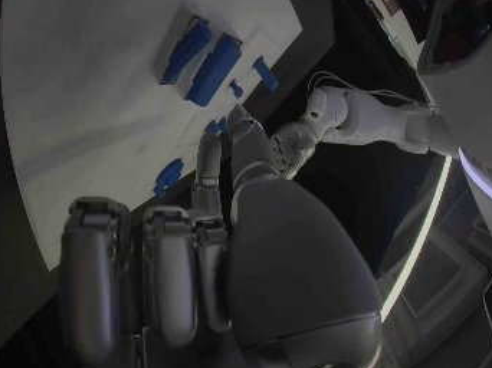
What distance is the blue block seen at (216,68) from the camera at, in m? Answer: Roughly 0.160 m.
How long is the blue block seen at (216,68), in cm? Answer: Looks like 6.2 cm.
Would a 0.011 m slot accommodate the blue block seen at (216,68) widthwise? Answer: No.
